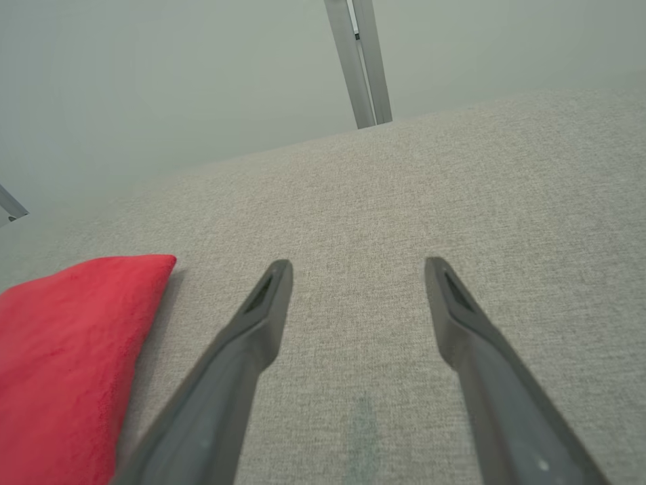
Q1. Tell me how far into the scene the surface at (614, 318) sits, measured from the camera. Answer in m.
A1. 0.141

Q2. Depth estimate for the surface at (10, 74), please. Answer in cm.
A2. 70.3

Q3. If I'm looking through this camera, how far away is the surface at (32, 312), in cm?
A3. 20.1

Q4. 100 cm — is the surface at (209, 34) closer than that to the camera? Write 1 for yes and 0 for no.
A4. 1

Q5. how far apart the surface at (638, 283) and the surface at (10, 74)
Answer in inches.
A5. 41.1

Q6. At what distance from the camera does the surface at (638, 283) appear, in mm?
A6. 148

